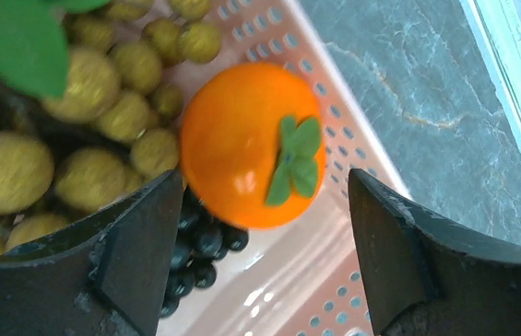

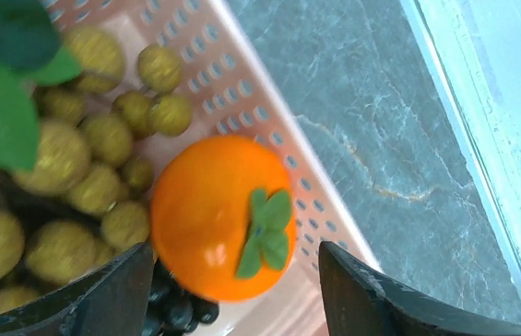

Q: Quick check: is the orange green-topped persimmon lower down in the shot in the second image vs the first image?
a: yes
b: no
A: a
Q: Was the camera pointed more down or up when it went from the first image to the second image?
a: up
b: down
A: a
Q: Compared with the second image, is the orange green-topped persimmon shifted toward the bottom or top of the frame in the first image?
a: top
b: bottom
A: a
